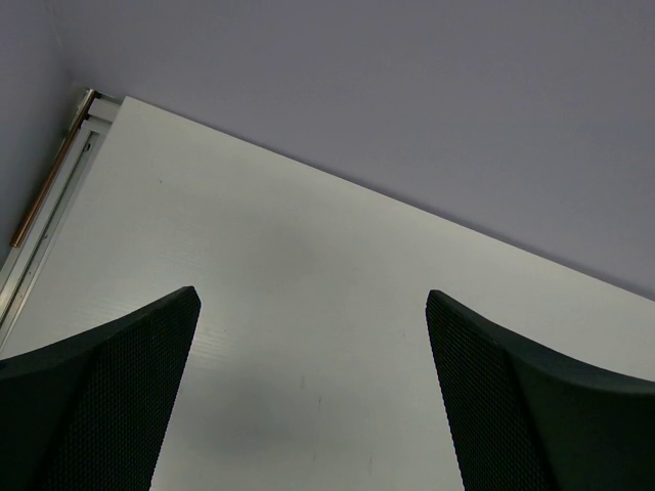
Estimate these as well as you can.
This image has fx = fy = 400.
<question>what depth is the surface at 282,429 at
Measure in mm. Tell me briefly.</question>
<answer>The surface at 282,429 sits 405 millimetres from the camera.</answer>
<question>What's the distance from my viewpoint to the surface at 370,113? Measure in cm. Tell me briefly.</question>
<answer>The surface at 370,113 sits 38.6 centimetres from the camera.</answer>
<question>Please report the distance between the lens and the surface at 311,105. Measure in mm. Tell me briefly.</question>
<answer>In camera coordinates, the surface at 311,105 has a depth of 393 millimetres.</answer>
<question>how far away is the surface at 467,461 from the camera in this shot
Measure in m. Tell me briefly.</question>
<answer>The surface at 467,461 appears at a camera distance of 0.105 metres.</answer>
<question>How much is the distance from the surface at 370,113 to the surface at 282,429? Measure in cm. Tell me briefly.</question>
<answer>The surface at 370,113 and the surface at 282,429 are 32.7 centimetres apart.</answer>
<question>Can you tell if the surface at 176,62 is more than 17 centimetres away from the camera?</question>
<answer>Yes</answer>
